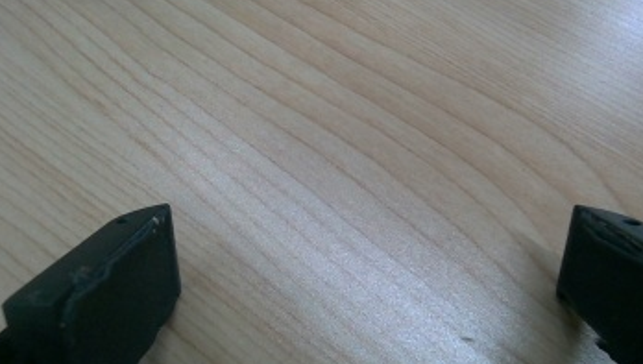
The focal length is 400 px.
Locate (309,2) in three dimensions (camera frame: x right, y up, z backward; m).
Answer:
(-0.004, 0.064, -0.147)

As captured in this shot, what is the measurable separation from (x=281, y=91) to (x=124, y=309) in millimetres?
82

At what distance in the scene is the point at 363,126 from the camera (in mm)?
120

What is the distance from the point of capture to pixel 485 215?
0.345ft

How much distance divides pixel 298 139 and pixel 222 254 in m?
0.039

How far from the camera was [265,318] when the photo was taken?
0.094 m

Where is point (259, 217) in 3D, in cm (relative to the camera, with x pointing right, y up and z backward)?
(-1.6, -0.9, -10.7)

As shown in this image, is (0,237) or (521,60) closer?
(0,237)

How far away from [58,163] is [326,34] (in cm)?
9.2

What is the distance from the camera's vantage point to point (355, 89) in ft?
0.417

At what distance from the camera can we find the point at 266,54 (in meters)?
0.135

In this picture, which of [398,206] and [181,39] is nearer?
[398,206]

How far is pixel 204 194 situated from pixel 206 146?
16 millimetres

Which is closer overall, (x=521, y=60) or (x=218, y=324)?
(x=218, y=324)

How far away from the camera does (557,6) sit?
0.470ft

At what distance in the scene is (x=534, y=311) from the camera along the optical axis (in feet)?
0.305

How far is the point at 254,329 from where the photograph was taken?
93 mm

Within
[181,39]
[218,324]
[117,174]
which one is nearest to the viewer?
[218,324]

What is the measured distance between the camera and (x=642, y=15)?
140mm

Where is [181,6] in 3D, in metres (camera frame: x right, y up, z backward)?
(-0.050, 0.063, -0.148)

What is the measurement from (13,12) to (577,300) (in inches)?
7.78

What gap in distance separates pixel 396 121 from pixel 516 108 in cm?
3.7

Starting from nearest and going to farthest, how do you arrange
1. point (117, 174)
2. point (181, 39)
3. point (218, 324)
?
point (218, 324)
point (117, 174)
point (181, 39)
